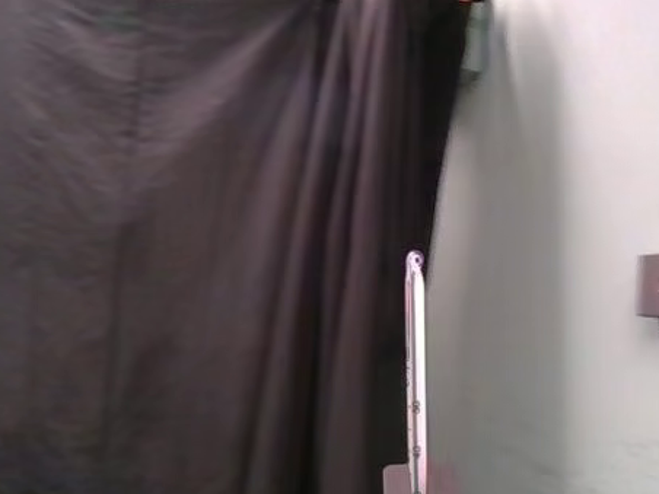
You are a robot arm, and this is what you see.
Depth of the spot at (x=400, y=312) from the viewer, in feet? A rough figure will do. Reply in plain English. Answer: Looking through the camera, the spot at (x=400, y=312) is about 4 feet away.
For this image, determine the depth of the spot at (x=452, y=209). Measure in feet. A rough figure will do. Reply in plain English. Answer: Seen from the camera, the spot at (x=452, y=209) lies at a depth of 5 feet.
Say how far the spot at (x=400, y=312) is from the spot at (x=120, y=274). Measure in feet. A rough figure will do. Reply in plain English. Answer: distance from the spot at (x=400, y=312) to the spot at (x=120, y=274) is roughly 2 feet
